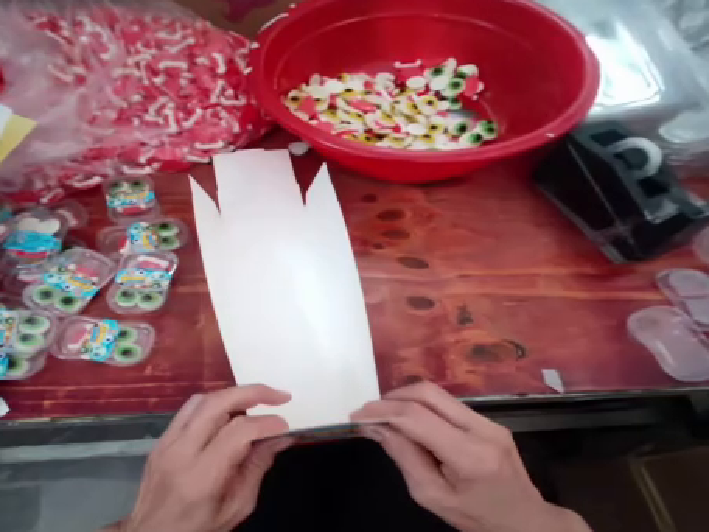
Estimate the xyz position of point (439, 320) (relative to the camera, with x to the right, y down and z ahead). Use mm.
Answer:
(69, 62, 415)

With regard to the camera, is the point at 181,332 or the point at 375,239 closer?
the point at 181,332

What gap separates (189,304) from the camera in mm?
390

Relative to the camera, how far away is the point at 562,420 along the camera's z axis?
2.321 ft

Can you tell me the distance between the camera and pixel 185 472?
0.23 m

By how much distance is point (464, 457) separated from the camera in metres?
0.24

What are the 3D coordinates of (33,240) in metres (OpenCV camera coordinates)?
(-0.267, -0.029, 0.382)

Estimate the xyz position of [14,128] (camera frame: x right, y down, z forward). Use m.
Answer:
(-0.246, -0.131, 0.342)

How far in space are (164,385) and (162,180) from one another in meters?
0.28

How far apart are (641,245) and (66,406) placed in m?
0.50

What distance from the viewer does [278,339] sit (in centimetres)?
37.5

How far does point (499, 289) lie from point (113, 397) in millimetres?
340

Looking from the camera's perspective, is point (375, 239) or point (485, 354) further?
point (375, 239)

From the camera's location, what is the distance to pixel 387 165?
1.461 feet

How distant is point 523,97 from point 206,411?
50.8 centimetres

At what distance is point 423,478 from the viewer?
10.14 inches

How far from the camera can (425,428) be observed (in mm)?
253

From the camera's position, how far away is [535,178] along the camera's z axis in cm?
53.2

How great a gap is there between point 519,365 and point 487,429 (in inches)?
5.97

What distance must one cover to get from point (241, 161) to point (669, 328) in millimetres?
435
